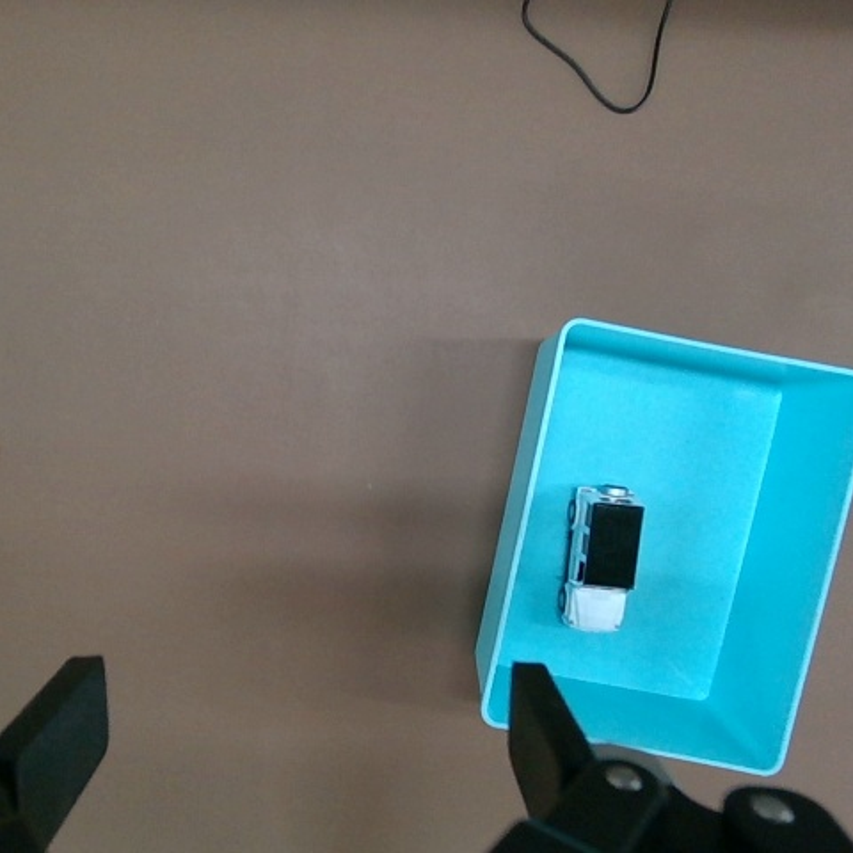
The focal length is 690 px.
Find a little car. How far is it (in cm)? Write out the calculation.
Pixel: (606, 514)
Opposite edges: (592, 629), (609, 486)
Span in pixels = sqrt((609 - 592)**2 + (629 - 486)**2) = 144 px
Real span ~ 12.0 cm
Depth = focal length * real span / span in pixels = 690 * 12.0 / 144 = 57.5 cm
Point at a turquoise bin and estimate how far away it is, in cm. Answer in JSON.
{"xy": [736, 445], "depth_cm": 59.1}
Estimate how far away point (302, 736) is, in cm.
63.0
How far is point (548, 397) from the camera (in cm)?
50.1
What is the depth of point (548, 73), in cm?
57.9
